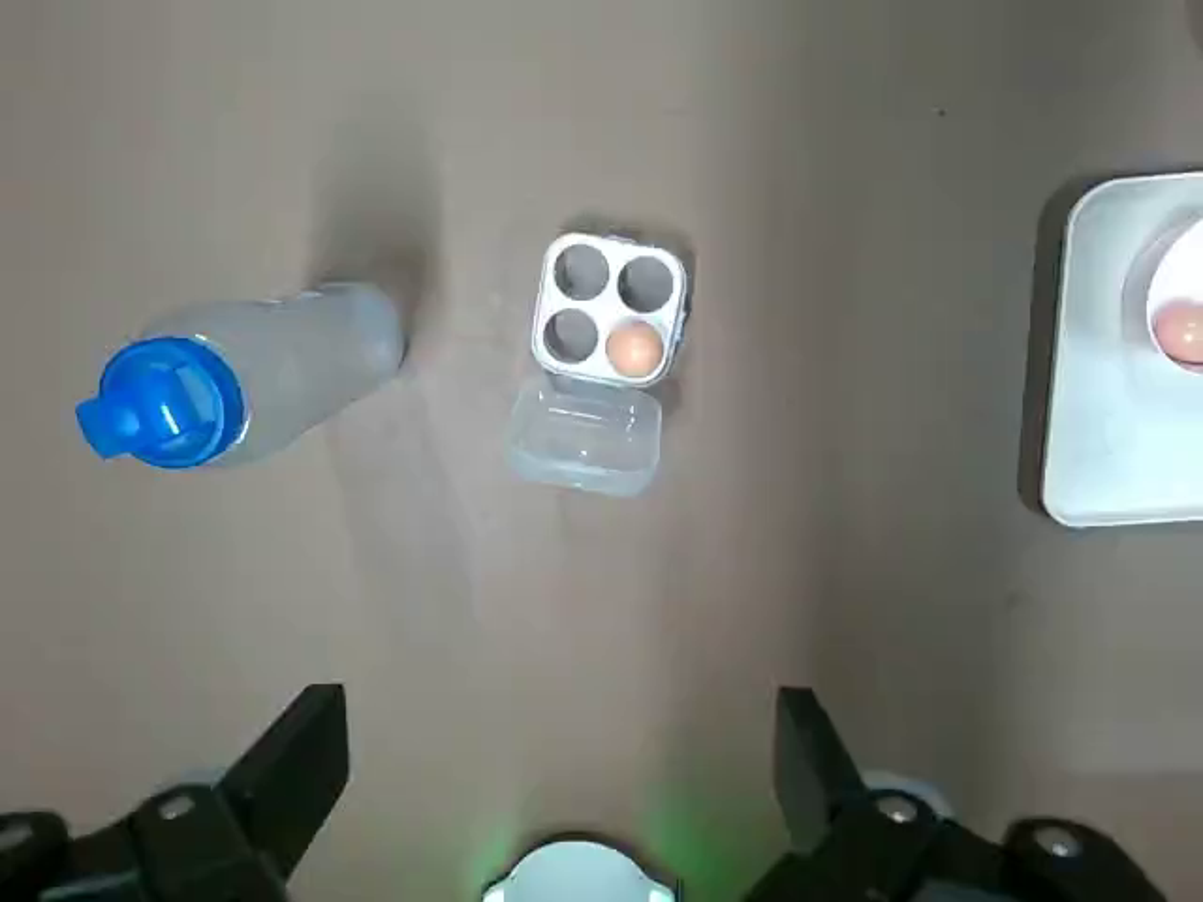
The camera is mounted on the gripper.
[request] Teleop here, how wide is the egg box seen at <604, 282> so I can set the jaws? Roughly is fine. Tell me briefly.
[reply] Close to 110 millimetres.
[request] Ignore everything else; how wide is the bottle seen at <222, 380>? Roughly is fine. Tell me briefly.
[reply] Probably around 86 millimetres.
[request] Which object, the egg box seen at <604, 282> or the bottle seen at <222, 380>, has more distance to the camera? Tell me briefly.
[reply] That would be the egg box.
